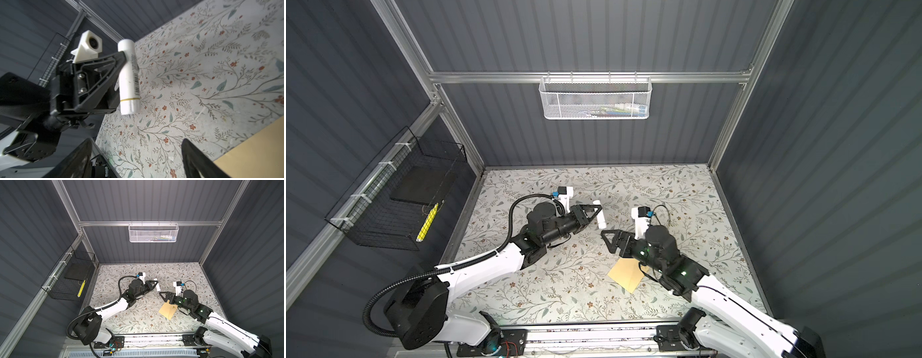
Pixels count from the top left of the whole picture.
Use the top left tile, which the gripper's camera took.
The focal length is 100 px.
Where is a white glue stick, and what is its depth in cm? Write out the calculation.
Position in the image: (129, 80)
Endpoints: (126, 38), (131, 114)
Size in pixels = √((131 - 126)² + (114 - 38)²) = 76 px
Physical size ≈ 8.9 cm
Depth = focal length × physical size / size in pixels = 100 × 8.9 / 76 = 11.7 cm
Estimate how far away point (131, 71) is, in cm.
11.9
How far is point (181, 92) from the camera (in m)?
0.33
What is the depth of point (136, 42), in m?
0.74
